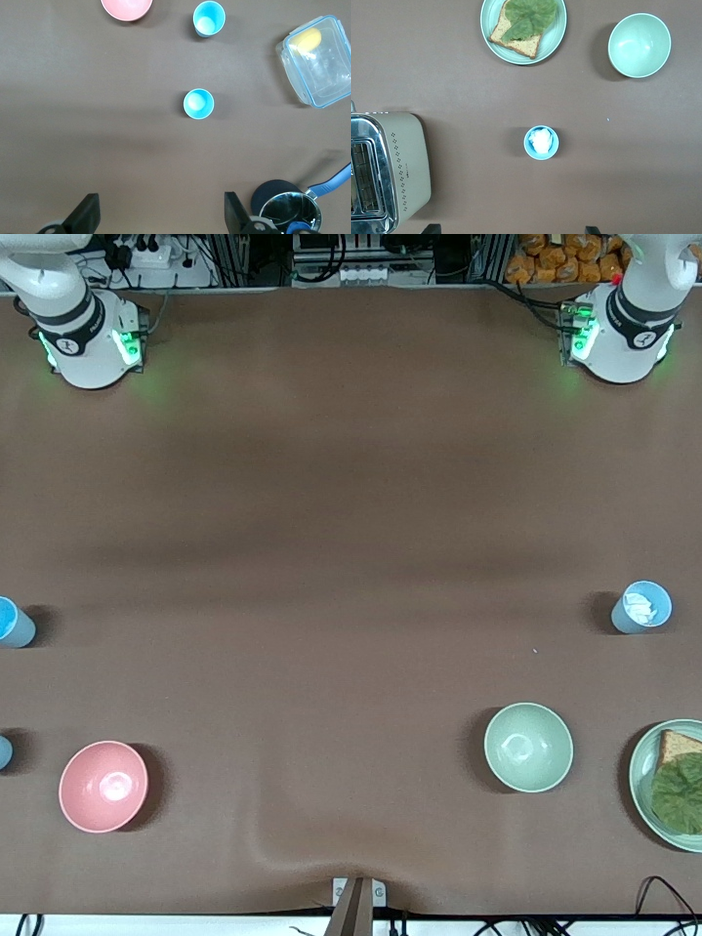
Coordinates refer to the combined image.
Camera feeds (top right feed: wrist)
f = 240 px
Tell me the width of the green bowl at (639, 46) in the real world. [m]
0.136
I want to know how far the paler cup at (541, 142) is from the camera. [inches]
23.1
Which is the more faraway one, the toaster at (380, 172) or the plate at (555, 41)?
plate
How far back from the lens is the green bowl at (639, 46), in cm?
56.6
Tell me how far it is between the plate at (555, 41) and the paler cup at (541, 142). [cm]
24.0
